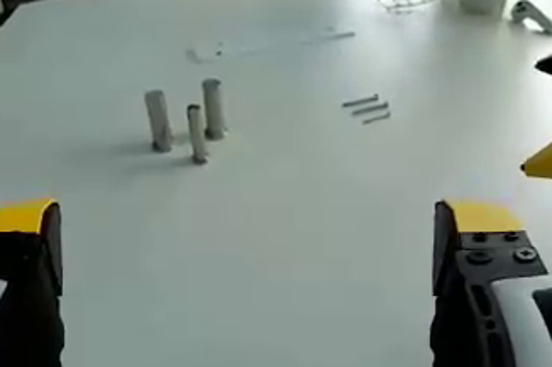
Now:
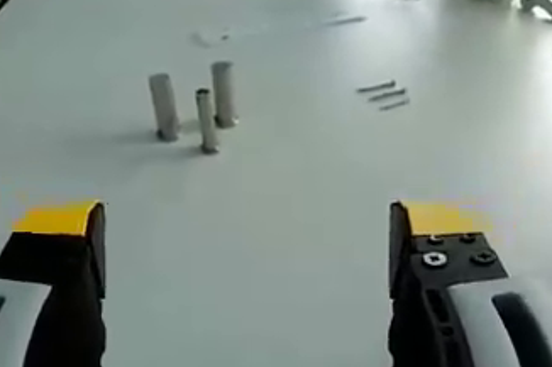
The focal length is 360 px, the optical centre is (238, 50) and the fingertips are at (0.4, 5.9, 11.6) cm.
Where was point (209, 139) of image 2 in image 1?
[199, 150]
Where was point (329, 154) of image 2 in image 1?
[313, 165]
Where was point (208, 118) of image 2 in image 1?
[198, 131]
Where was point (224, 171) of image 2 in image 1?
[214, 181]
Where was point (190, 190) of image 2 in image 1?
[181, 199]
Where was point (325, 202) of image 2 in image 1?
[308, 210]
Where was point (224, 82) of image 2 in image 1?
[214, 98]
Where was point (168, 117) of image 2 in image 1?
[162, 130]
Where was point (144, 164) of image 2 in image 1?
[138, 174]
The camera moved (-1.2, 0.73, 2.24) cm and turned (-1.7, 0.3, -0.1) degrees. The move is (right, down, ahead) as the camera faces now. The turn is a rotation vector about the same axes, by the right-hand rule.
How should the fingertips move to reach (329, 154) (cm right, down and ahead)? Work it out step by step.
In image 1: (313, 165)
Lens distortion: small
With the camera's turn undone = (313, 165) rotated by (1.7, -0.3, 0.1) degrees = (310, 153)
Parallax in x = 310 - 329 = -19 px
Pixels from centre = 310 - 238 = 72 px
Depth = (focal length * move right - pixels from centre * move ahead) / parallax = (360 * (-1.2) - 72 * 2.24) / (-19) = (-432 - 161.28) / (-19) = -593.28 / (-19) = 31.2 cm
Right of the camera ~ 8.3 cm
Down from the camera ~ 9.5 cm
Offset = (right, down, depth) - fingertips = (8.3, 9.5, 31.2) - (0.4, 5.9, 11.6) = (7.9, 3.6, 19.6) cm
Between the fingers? no
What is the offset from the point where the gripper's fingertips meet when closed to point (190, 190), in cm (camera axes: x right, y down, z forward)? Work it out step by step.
In image 1: (181, 199)
Lens distortion: large, but it mostly cancels out here
With the camera's turn undone = (181, 199) rotated by (1.7, -0.3, 0.1) degrees = (179, 187)
Parallax in x = 179 - 190 = -11 px
Pixels from centre = 179 - 238 = -59 px
Depth = (focal length * move right - pixels from centre * move ahead) / parallax = (360 * (-1.2) - (-59) * 2.24) / (-11) = (-432 - (-132.16)) / (-11) = -299.84 / (-11) = 27.3 cm
Right of the camera ~ -3.9 cm
Down from the camera ~ 11.3 cm
Offset = (right, down, depth) - fingertips = (-3.9, 11.3, 27.3) - (0.4, 5.9, 11.6) = (-4.3, 5.4, 15.7) cm
Between the fingers? no
